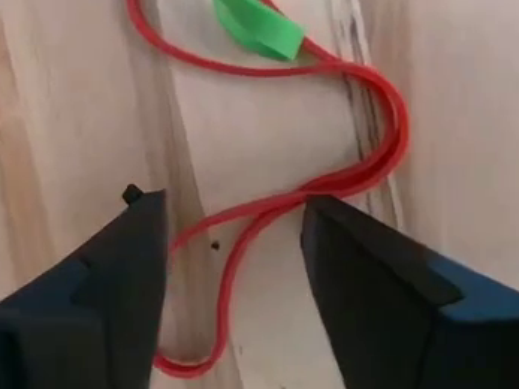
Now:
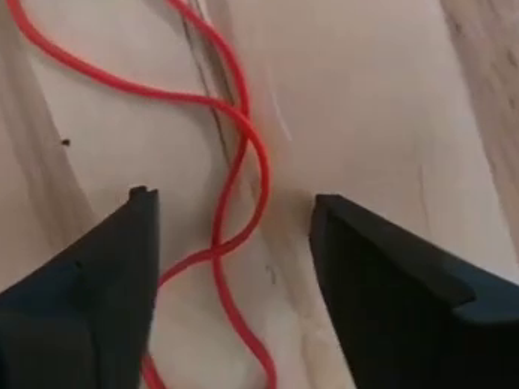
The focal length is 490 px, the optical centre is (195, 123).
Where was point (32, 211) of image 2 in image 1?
hidden
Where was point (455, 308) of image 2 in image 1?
on the gripper
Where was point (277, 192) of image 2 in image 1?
hidden
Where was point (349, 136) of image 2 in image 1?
hidden
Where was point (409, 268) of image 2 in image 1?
on the gripper
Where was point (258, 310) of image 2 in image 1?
out of view
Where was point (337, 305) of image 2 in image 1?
on the gripper
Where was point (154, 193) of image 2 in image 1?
on the gripper
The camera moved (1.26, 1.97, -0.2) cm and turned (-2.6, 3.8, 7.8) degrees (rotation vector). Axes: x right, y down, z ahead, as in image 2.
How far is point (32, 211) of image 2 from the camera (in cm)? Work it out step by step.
Match in image 1: hidden, so can't triangulate
Estimated depth ≈ 11.4 cm
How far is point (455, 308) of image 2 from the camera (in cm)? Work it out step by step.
Match in image 1: it moves with the camera, so can't triangulate
Estimated depth ≈ 5.8 cm
